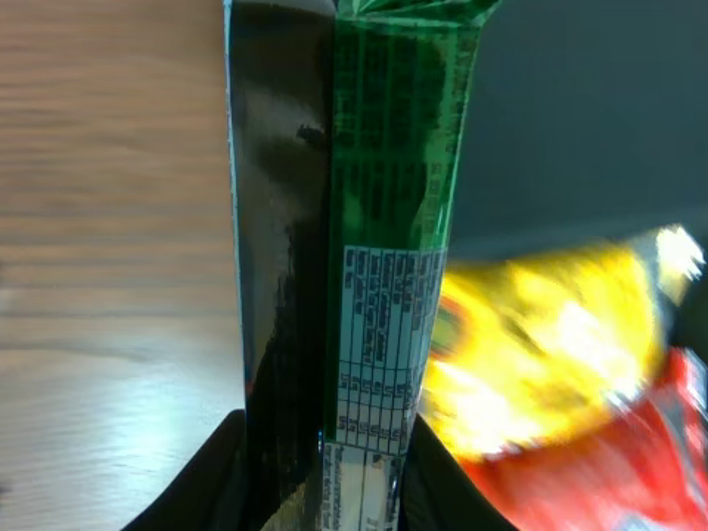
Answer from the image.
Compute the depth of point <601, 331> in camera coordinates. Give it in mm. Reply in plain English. The camera sees point <601, 331> at a depth of 212 mm.
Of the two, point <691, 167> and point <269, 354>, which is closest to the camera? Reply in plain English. Of point <269, 354> and point <691, 167>, the one nearer the lens is point <269, 354>.
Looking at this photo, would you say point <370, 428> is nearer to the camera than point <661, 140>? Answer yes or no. Yes.
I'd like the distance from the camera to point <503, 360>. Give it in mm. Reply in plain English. The camera sees point <503, 360> at a depth of 200 mm.
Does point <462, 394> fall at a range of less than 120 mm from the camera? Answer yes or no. No.
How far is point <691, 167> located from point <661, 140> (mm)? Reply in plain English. A string stretched from point <691, 167> to point <661, 140> would measure 13 mm.
